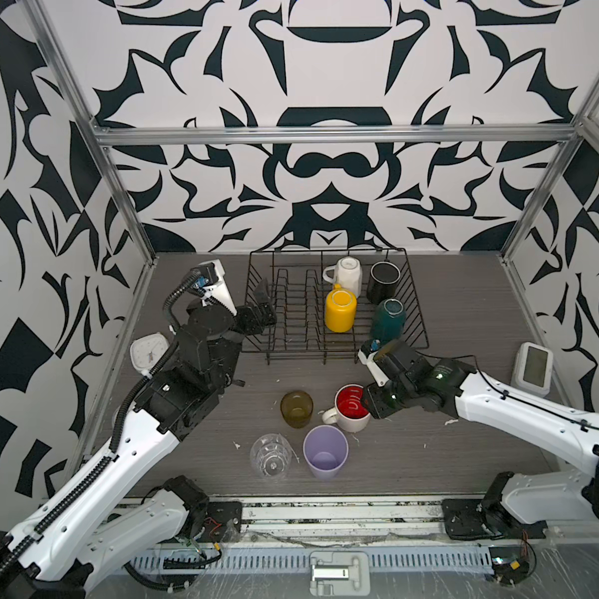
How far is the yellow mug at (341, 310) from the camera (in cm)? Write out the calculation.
Endpoints: (341, 286), (341, 333)
Actual size ≈ 12.9 cm
Size in pixels = 333 − 286 = 47 px
Focal length ≈ 380 px
Depth = focal length × actual size / size in pixels = 380 × 12.9 / 47 = 104.3 cm
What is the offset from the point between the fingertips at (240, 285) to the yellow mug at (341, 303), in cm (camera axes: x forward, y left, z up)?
26.4, -20.3, -4.0
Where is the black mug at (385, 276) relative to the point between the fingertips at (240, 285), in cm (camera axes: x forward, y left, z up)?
32.4, -32.6, 2.9
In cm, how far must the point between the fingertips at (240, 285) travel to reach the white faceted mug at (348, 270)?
39.3
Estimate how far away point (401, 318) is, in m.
0.920
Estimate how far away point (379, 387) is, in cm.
73.6
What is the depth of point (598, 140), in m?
0.850
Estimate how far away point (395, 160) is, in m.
1.036
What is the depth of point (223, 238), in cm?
124.2
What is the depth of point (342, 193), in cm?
111.9
